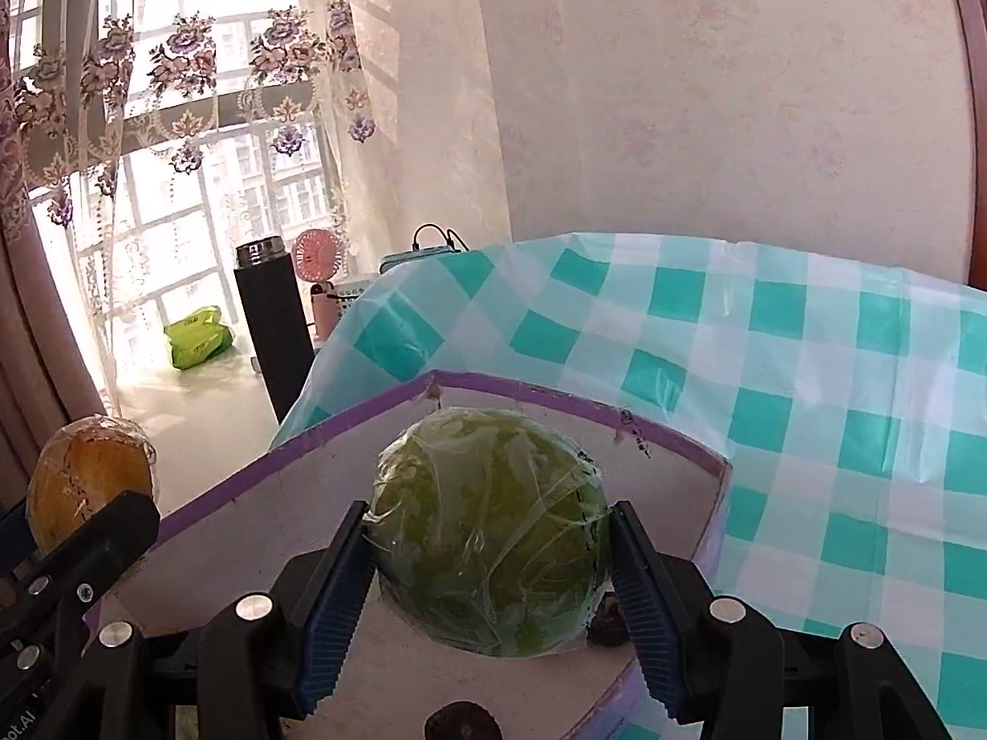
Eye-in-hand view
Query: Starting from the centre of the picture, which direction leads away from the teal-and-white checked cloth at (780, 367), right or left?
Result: left
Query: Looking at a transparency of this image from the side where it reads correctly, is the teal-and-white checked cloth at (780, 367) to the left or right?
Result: right
